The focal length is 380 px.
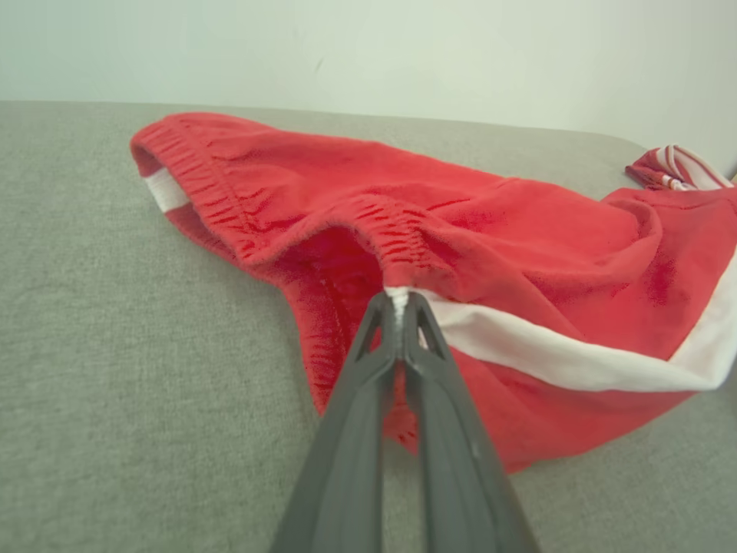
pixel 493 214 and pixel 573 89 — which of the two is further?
pixel 573 89

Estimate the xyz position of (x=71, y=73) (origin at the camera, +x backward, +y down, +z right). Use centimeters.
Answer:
(-41.4, -23.1, -33.8)

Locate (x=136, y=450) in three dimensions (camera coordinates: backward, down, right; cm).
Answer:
(-12.1, 5.6, -7.4)

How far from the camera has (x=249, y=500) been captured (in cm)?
12.0

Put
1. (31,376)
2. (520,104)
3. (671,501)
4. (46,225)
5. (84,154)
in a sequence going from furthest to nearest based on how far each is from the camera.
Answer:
(520,104) → (84,154) → (46,225) → (671,501) → (31,376)

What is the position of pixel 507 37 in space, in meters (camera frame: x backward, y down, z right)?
(-0.555, -0.373, 0.217)

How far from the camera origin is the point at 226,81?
0.475m

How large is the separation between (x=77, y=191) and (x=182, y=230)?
0.074 meters

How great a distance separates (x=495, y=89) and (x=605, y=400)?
0.604m

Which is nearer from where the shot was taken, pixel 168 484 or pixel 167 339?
pixel 168 484

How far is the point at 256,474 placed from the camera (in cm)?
12.4

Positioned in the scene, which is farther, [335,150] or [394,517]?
[335,150]

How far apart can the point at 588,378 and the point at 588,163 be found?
0.335 m

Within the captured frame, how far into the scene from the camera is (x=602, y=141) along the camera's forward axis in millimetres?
481

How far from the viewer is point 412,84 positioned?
55.8cm

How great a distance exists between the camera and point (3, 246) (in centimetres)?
16.3

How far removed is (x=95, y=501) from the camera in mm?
111

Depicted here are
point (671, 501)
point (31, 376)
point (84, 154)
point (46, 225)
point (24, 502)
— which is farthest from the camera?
point (84, 154)

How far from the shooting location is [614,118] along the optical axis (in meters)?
0.747

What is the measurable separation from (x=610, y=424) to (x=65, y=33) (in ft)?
1.926

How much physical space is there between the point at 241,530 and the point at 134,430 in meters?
0.048

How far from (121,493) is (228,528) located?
34 mm

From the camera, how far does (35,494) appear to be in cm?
10.9
